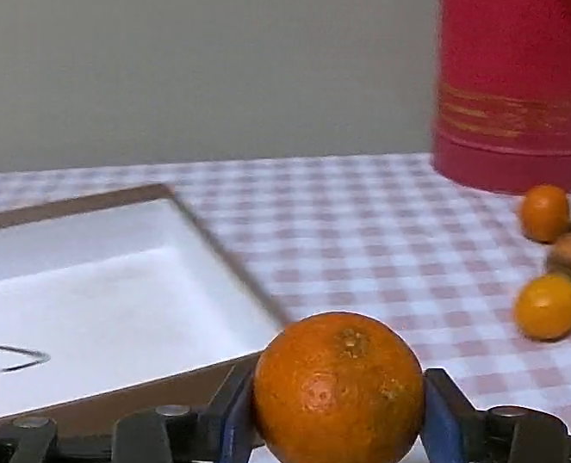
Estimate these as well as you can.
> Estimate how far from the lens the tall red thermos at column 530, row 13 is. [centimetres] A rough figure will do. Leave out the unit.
45
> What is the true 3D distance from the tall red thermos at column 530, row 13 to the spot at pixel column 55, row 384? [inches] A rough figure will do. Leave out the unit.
16
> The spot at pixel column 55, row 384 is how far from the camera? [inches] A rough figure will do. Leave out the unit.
12
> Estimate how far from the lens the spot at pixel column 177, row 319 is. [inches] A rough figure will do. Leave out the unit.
14
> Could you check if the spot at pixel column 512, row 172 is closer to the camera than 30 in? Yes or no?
yes
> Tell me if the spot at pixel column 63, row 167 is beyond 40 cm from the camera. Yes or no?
yes
